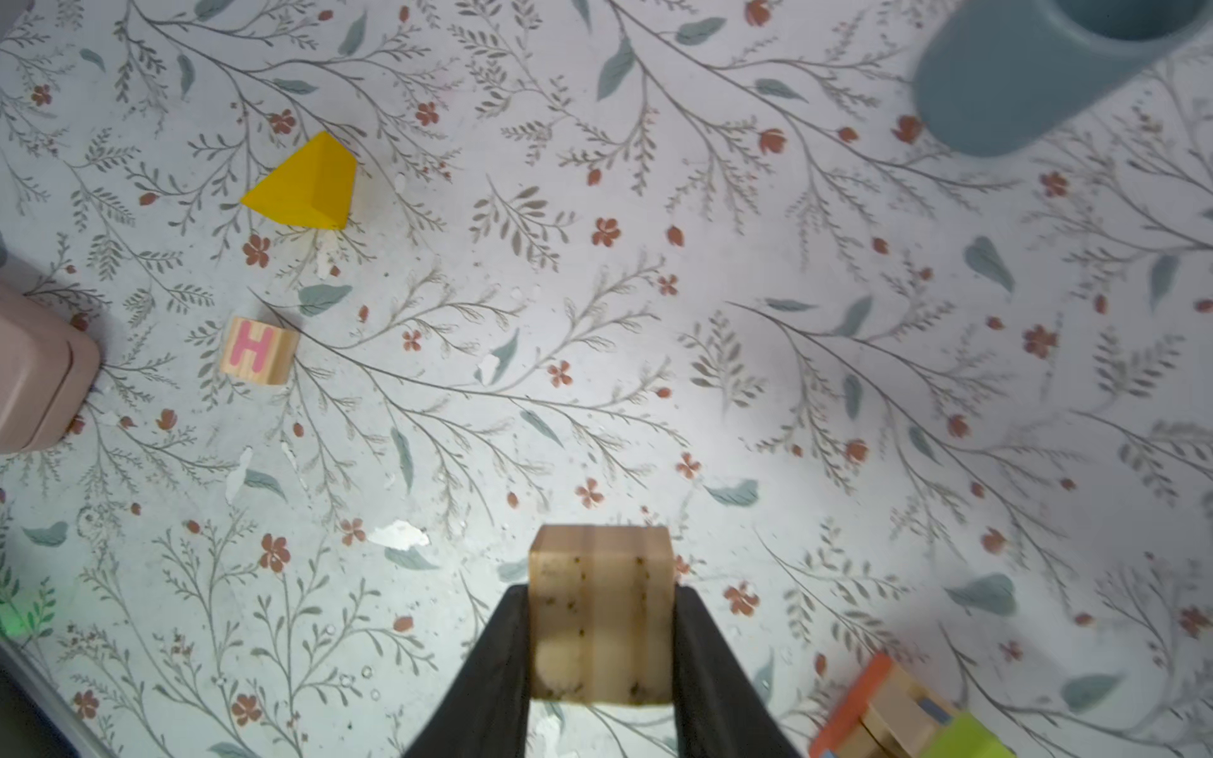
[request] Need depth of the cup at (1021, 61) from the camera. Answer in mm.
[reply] Around 178 mm.
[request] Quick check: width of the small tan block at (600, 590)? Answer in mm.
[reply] Around 28 mm across.
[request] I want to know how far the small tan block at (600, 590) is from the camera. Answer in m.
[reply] Estimated at 0.083 m.
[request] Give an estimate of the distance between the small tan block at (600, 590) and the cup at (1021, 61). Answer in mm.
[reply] Roughly 257 mm.
